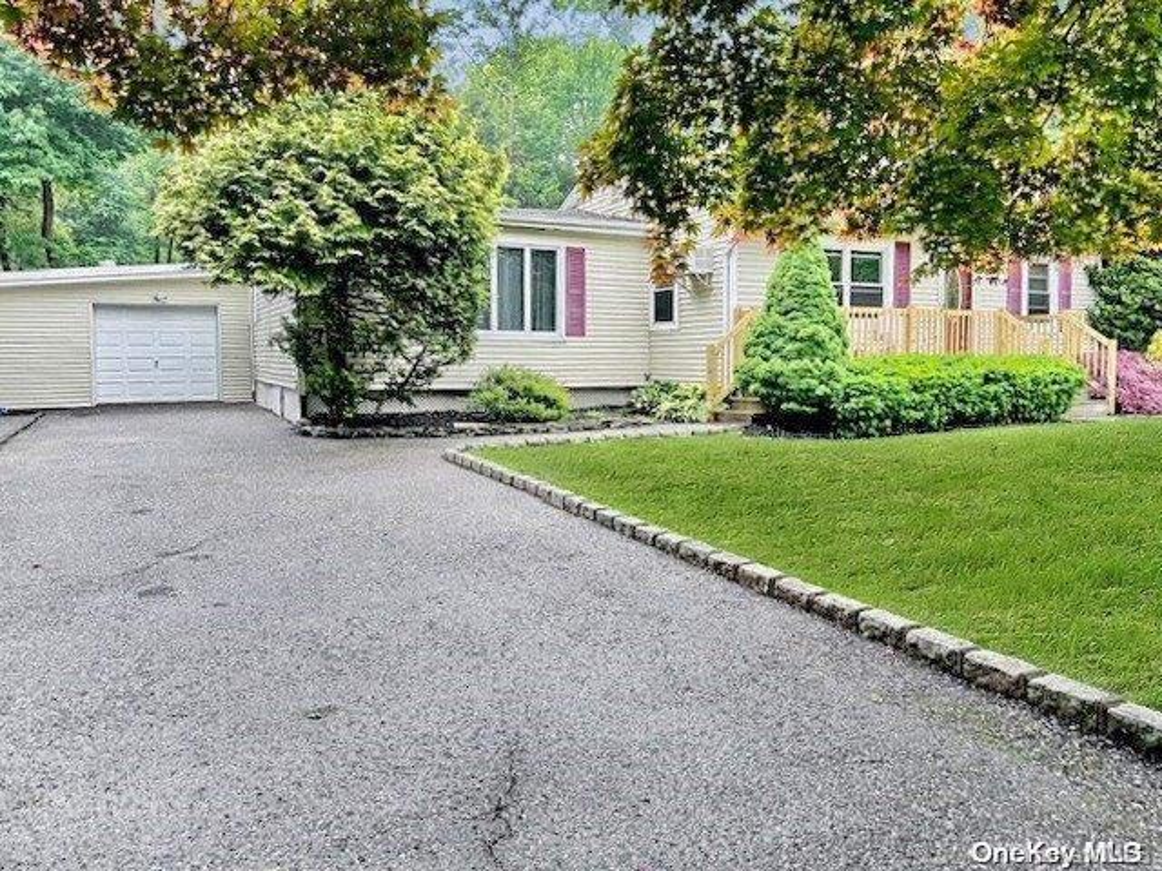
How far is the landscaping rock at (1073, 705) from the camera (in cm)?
331.4
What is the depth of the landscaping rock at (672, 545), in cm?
607.8
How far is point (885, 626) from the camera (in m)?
4.211
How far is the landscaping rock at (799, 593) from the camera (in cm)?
483.2
